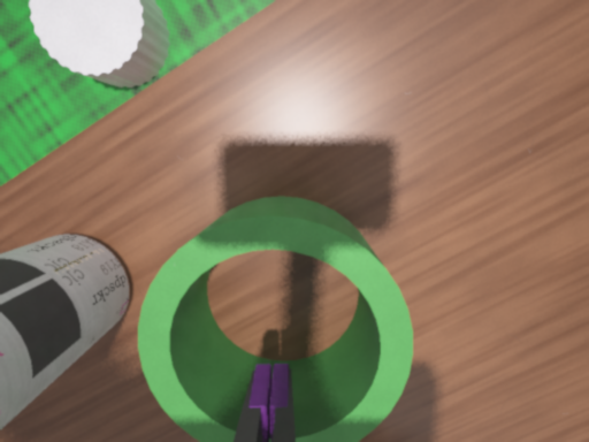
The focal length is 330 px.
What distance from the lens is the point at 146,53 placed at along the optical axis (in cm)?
12.6

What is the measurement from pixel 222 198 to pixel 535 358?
17.9 cm

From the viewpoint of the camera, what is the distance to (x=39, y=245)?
136 mm

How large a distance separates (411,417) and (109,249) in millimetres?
181

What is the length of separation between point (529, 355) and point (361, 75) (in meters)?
0.163

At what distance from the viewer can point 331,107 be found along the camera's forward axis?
144 millimetres

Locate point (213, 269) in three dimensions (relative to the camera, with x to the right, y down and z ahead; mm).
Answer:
(-40, 24, 162)

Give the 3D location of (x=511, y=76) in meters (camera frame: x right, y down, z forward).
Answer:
(0.093, -0.062, 0.140)

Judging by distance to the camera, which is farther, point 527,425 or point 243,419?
point 527,425

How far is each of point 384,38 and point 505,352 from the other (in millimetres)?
164

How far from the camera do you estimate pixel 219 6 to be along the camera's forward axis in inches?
5.41

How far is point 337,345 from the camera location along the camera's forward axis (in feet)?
0.537

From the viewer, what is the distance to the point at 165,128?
0.486 feet

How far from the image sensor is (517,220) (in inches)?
6.02

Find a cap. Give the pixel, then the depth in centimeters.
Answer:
[104,37], 11.9 centimeters

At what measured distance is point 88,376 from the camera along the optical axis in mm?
177

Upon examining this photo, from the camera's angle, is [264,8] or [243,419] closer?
[243,419]

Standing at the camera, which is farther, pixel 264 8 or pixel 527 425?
pixel 527 425
